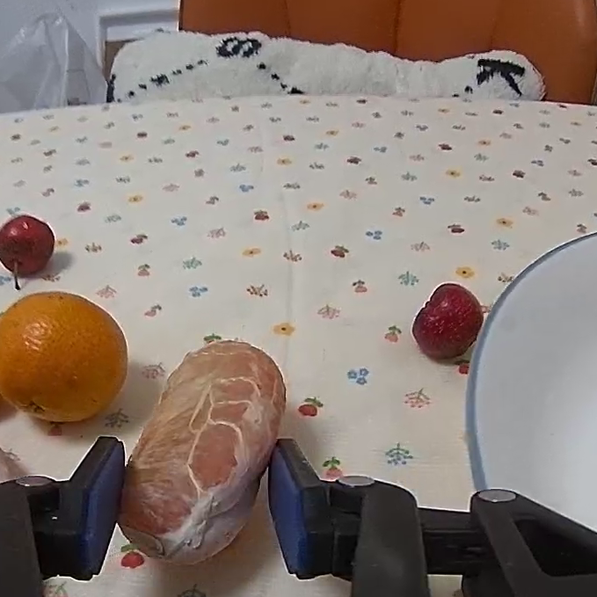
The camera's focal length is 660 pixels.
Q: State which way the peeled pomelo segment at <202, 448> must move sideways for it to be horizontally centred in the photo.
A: right
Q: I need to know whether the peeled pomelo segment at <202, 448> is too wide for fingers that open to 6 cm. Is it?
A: No
